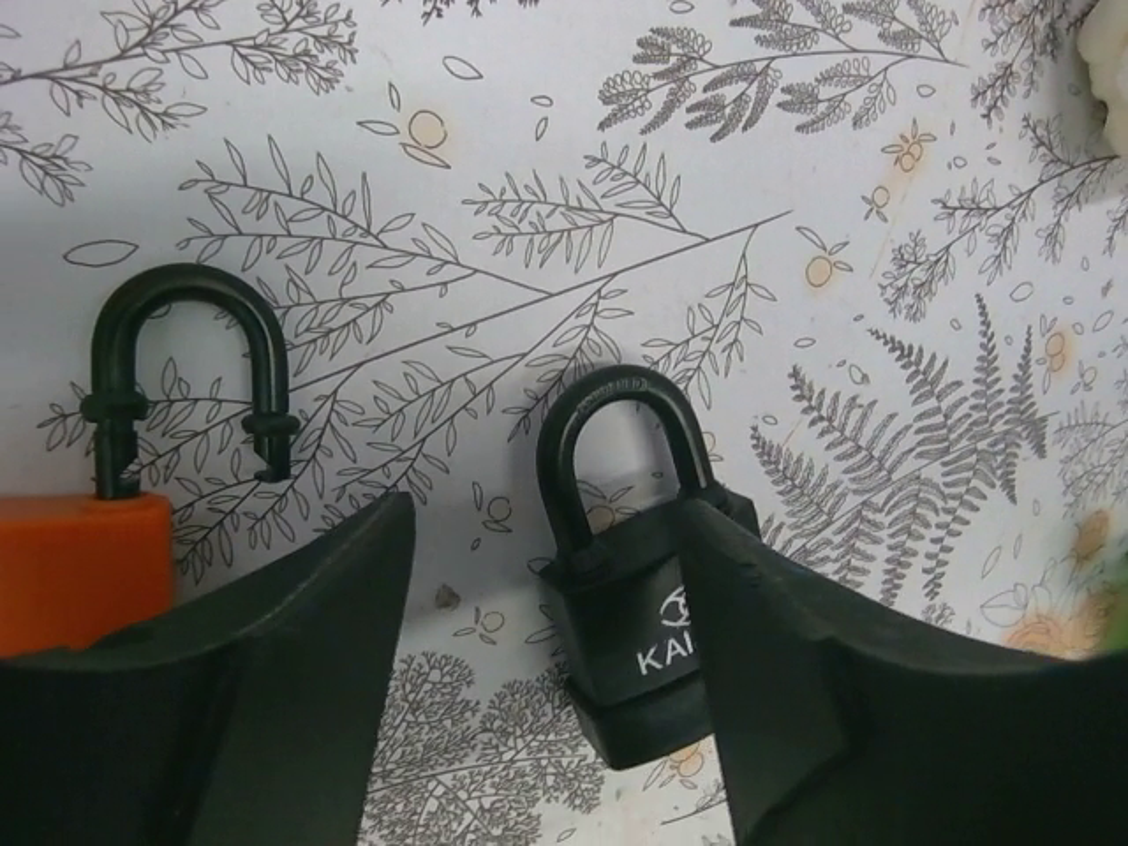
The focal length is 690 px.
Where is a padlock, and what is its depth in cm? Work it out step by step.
Position in the image: (644, 654)
Edge pixels: (629, 764), (635, 367)
Apparent span = √((635 − 629)² + (764 − 367)²) = 397 px
Physical span ≈ 9.1 cm
Distance from the camera = focal length × physical span ÷ apparent span = 690 × 9.1 ÷ 397 = 15.8 cm
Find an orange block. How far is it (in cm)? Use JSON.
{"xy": [80, 549], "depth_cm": 11.3}
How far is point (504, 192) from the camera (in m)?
0.147
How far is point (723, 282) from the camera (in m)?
0.172
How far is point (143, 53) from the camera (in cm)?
11.8
